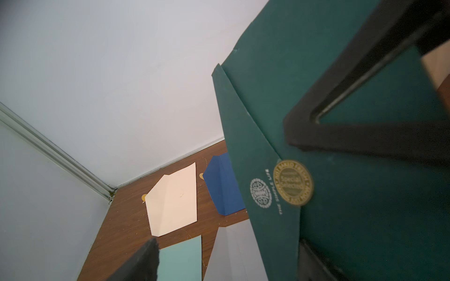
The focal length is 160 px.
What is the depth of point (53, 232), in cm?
46.8
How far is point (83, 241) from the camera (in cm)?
52.4
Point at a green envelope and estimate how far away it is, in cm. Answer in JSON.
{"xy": [288, 38], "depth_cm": 9.1}
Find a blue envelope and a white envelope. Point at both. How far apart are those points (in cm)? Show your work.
Blue envelope: pixel (219, 178), depth ≈ 45.4 cm
White envelope: pixel (171, 199), depth ≈ 47.3 cm
Gap across the image ≈ 15.8 cm
Depth gap = 47.3 - 45.4 = 1.9 cm
Distance = √(gap across the image² + depth gap²) = √(15.8² + 1.9²) = 15.9 cm
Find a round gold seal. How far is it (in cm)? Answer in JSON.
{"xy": [293, 179], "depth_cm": 8.6}
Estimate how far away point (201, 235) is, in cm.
36.0
